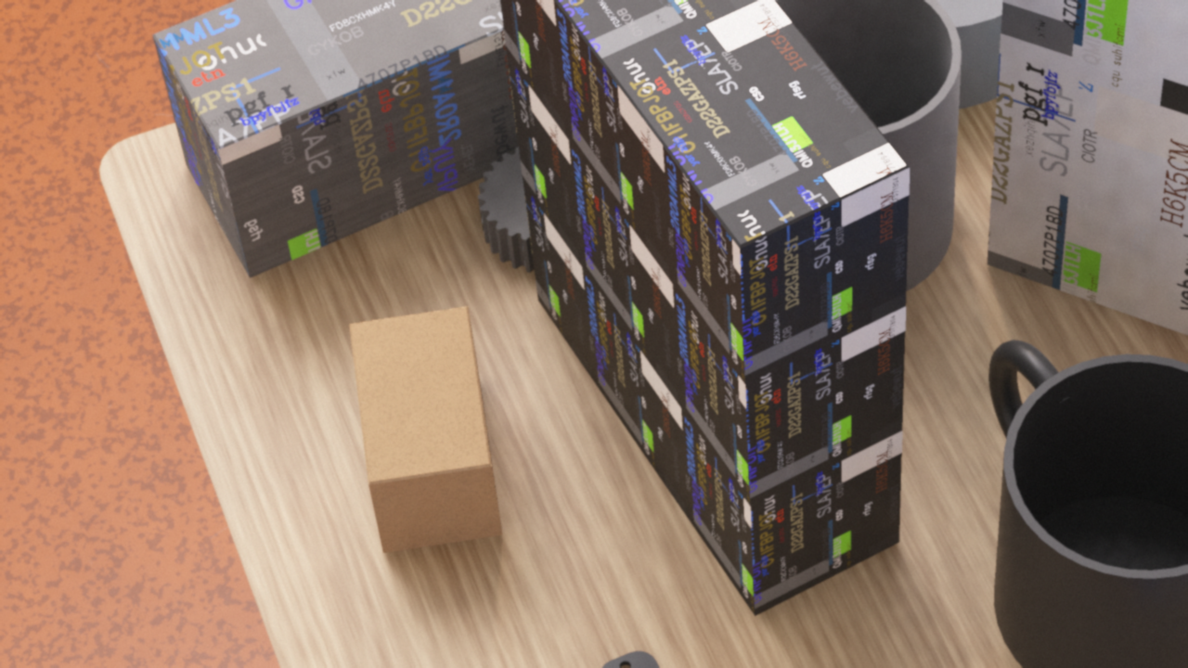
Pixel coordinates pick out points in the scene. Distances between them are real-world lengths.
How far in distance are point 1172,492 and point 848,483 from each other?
0.398 ft

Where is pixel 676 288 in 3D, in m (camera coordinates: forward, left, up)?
(1.029, -0.026, 0.015)

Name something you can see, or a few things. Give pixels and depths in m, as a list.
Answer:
- box [424, 430]: 1.119 m

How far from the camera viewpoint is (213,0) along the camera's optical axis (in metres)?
2.249

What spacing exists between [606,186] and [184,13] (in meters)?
1.238

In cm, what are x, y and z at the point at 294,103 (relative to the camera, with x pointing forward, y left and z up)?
(116.7, 10.8, 8.3)

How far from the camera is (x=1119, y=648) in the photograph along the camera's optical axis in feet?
3.462

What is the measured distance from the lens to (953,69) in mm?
1132

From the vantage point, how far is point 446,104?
3.931ft

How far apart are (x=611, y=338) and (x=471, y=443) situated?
62 mm

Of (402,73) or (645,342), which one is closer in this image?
(645,342)

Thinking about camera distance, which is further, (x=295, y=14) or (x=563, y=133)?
(x=295, y=14)

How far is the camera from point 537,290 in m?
1.198

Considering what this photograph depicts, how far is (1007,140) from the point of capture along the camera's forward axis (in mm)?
1139

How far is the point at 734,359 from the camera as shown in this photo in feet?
3.297

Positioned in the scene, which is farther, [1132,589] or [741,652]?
[741,652]

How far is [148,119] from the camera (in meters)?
2.189

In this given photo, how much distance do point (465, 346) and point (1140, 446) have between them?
0.775 ft
